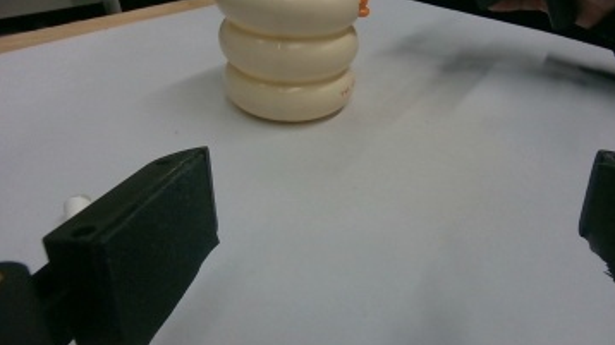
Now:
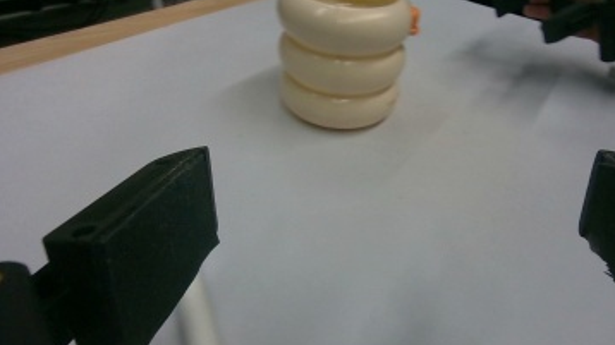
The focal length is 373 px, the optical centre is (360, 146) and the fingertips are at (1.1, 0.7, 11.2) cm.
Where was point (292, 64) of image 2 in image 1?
[236, 53]
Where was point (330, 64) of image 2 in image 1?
[276, 48]
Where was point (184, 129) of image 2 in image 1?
[115, 129]
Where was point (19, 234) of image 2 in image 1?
out of view
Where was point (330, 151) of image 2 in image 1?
[279, 145]
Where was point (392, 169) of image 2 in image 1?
[346, 160]
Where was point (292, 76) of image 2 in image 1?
[236, 66]
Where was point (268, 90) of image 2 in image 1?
[213, 87]
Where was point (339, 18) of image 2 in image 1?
out of view
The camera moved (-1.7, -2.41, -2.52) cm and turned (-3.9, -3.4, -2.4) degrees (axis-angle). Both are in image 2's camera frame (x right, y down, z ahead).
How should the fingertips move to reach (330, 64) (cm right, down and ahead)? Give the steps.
In image 1: (276, 48)
Lens distortion: small
Corrected for the turn = (276, 48) rotated by (3.9, 3.4, 2.4) degrees = (302, 19)
Parallax in y = 19 - 64 = -45 px
Pixels from centre = 19 - 146 = -127 px
Depth = (focal length × move down - pixels from centre × move ahead) / parallax = (373 × (-2.41) - (-127) × (-2.52)) / (-45) = (-898.93 - 320.04) / (-45) = -1218.97 / (-45) = 27.1 cm
Right of the camera = (x - centre x) × depth / focal length = (330 - 360) × 27.1 / 373 = -2.2 cm
Down from the camera = (y - centre y) × depth / focal length = (64 - 146) × 27.1 / 373 = -6.0 cm
From the fingertips = (right, down, depth) - fingertips = (-2.2, -6.0, 27.1) - (1.1, 0.7, 11.2) = (-3.3, -6.7, 15.9) cm
Between the fingers? no
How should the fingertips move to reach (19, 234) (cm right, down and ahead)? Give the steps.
In image 1: out of view, so can't triangulate
Estimated depth ≈ 20.2 cm
Right of the camera ≈ -18.7 cm
Down from the camera ≈ 4.8 cm
From the fingertips = (right, down, depth) - fingertips = (-18.7, 4.8, 20.2) - (1.1, 0.7, 11.2) = (-19.8, 4.1, 9.0) cm
Between the fingers? no
